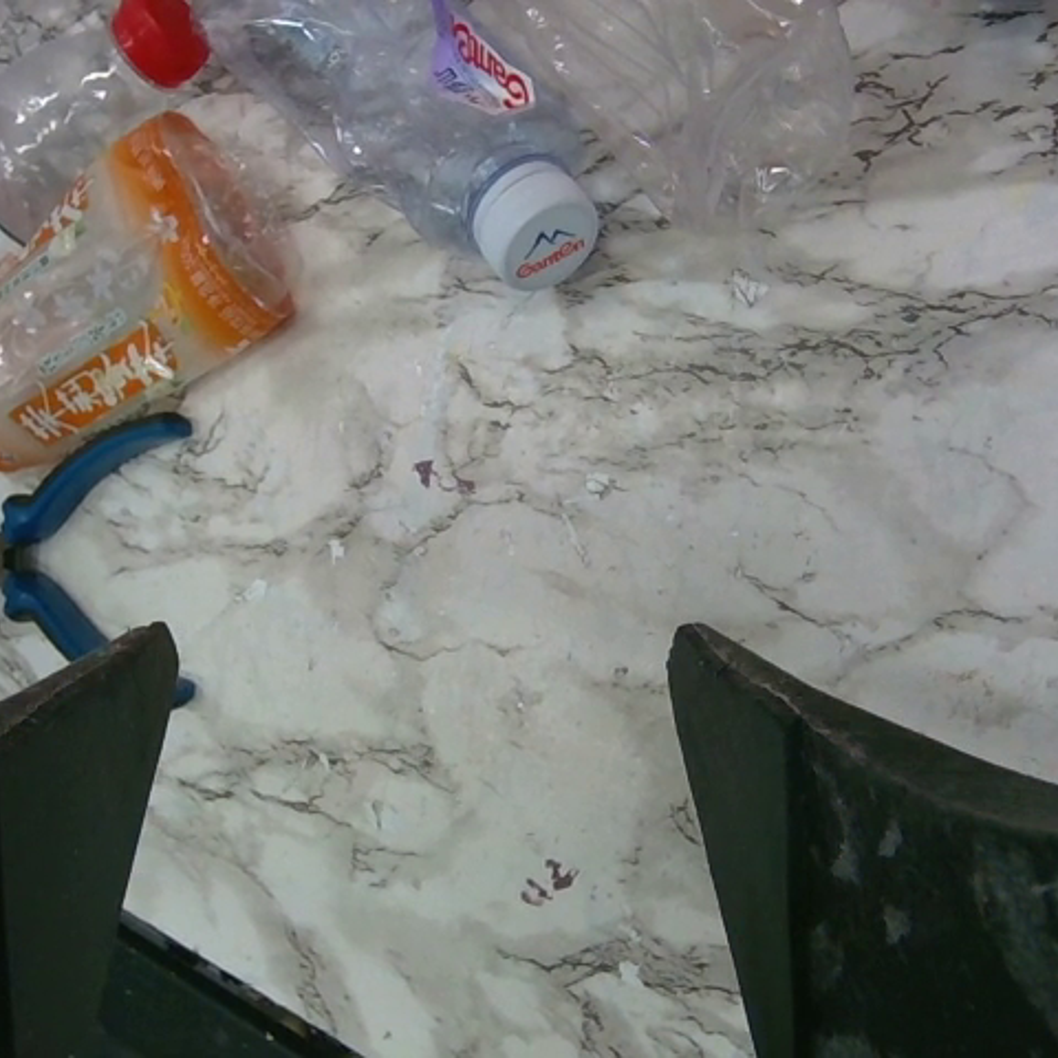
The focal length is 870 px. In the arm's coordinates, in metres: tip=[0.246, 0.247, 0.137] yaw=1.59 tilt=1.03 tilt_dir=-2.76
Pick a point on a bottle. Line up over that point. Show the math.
Bottle: pixel (80, 89)
Where the gripper would land: (649, 621)
Offset right in the image ~ -0.199 m
Offset up in the image ~ 0.204 m
Image right, in the arm's axes = (cos(yaw), sin(yaw)) = (cos(1.59), sin(1.59)) = (-0.019, 1.000)
Image up, in the arm's axes = (-sin(yaw), cos(yaw)) = (-1.000, -0.019)
Move = offset right * image right + offset up * image up = -0.199 * (-0.019, 1.000) + 0.204 * (-1.000, -0.019) = (-0.200, -0.203) m
Goal = tip + move = (0.246, 0.247) + (-0.200, -0.203) = (0.046, 0.044) m
Distance to move = sqrt((-0.200)**2 + (-0.203)**2) = 0.285 m
Lined up before the move (within 0.02 m)? 0.285 >= 0.02, so no
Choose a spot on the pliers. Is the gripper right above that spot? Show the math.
Pliers: pixel (36, 516)
Where the gripper would land: (649, 621)
Offset right in the image ~ -0.265 m
Offset up in the image ~ 0.046 m
Image right, in the arm's axes = (cos(yaw), sin(yaw)) = (cos(1.59), sin(1.59)) = (-0.019, 1.000)
Image up, in the arm's axes = (-sin(yaw), cos(yaw)) = (-1.000, -0.019)
Move = offset right * image right + offset up * image up = -0.265 * (-0.019, 1.000) + 0.046 * (-1.000, -0.019) = (-0.041, -0.266) m
Goal = tip + move = (0.246, 0.247) + (-0.041, -0.266) = (0.205, -0.019) m
Distance to move = sqrt((-0.041)**2 + (-0.266)**2) = 0.269 m
Lined up (within 0.02 m)? 0.269 >= 0.02, so no
